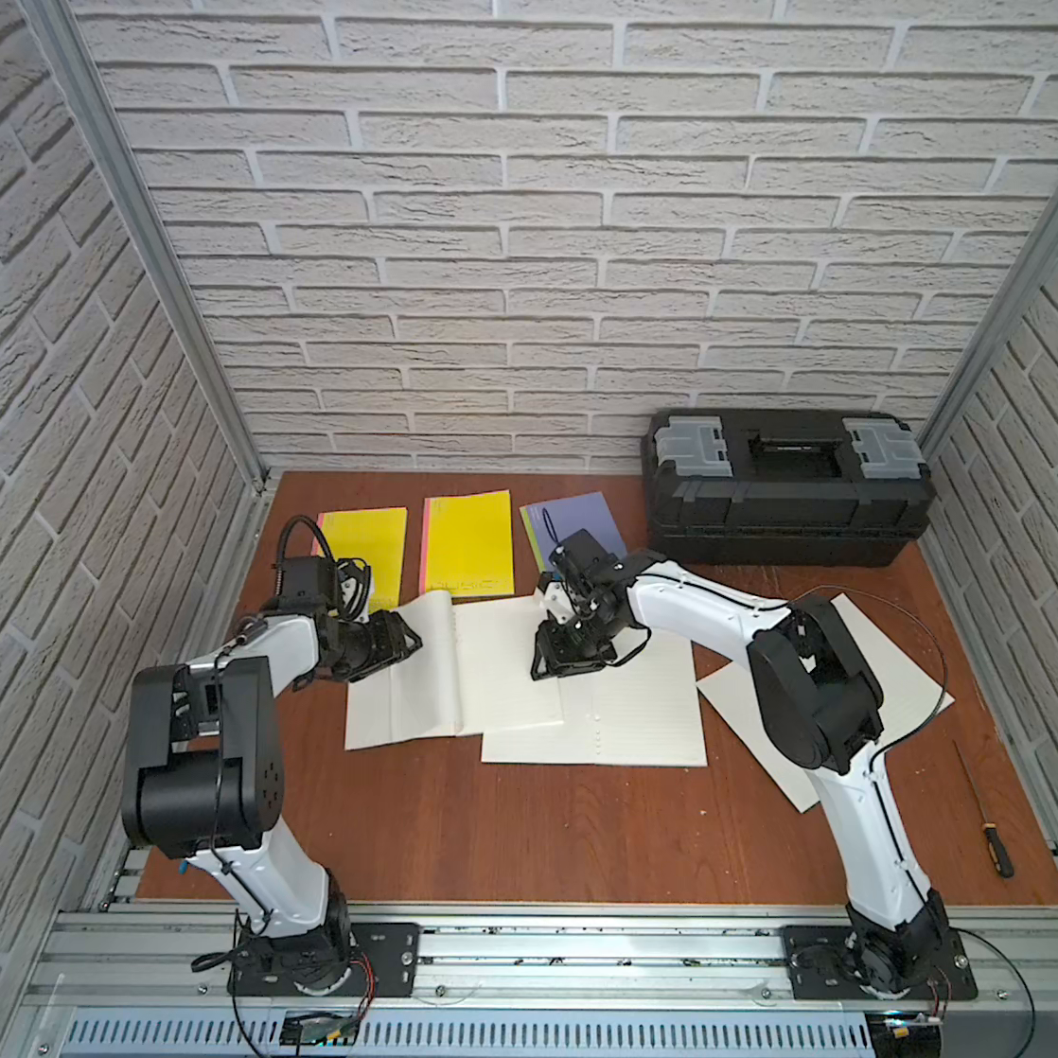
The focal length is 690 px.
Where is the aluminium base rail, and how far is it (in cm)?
(473, 961), 77.2 cm
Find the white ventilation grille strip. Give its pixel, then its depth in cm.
(228, 1034), 71.3 cm
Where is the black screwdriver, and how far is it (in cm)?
(996, 846), 83.1 cm
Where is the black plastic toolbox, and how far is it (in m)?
(724, 486), 0.987 m
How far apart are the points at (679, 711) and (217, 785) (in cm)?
62.5
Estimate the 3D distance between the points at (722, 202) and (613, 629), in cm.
57.7
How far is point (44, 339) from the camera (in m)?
0.739
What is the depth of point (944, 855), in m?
0.834
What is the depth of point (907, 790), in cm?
88.8
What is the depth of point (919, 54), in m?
0.766
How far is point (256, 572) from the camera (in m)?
1.109
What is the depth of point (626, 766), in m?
0.902
